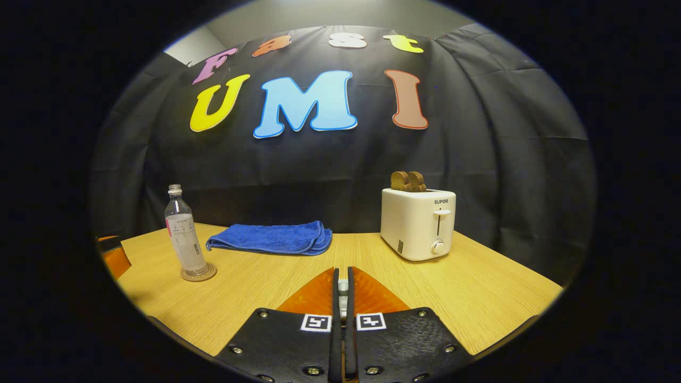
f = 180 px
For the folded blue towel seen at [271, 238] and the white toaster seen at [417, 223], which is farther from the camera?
the folded blue towel
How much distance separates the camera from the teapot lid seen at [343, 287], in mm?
105mm
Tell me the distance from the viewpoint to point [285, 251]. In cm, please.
37.3cm
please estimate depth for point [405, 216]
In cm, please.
31.4cm
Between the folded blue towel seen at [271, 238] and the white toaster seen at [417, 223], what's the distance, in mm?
361mm
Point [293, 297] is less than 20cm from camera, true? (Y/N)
Y
